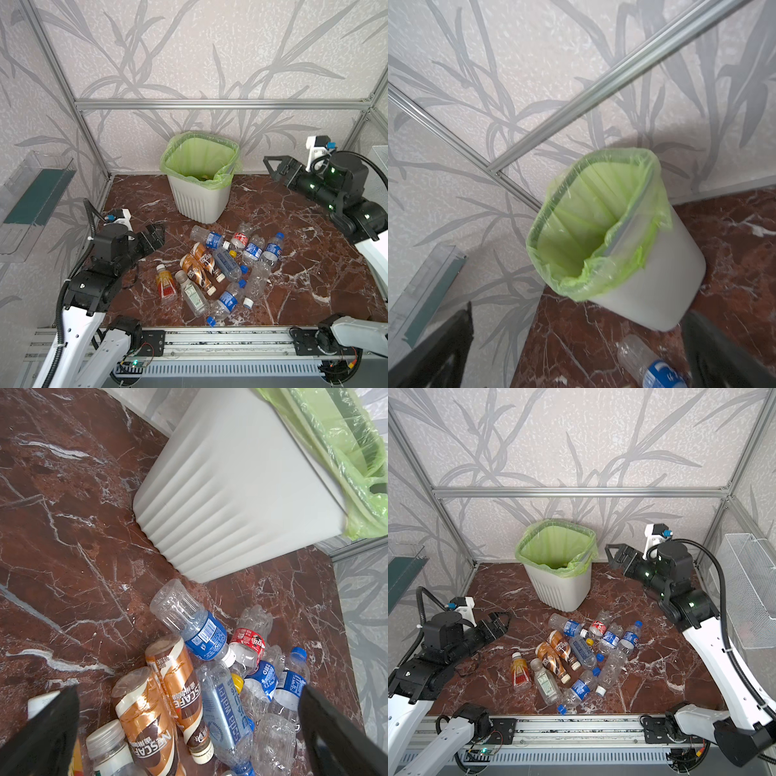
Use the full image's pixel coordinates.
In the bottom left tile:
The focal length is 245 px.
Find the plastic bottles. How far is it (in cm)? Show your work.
Pixel: (154, 721)
Opposite edges: (126, 738), (173, 720)
Size in pixels = sqrt((173 - 126)^2 + (738 - 720)^2) = 50 px
Physical size: about 5.7 cm
Distance = focal length * physical size / size in pixels = 245 * 5.7 / 50 = 27.9 cm
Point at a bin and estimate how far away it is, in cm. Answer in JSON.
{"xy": [237, 496], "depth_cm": 27.9}
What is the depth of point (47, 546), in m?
0.33
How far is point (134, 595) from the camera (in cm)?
38.7
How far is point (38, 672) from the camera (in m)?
0.28
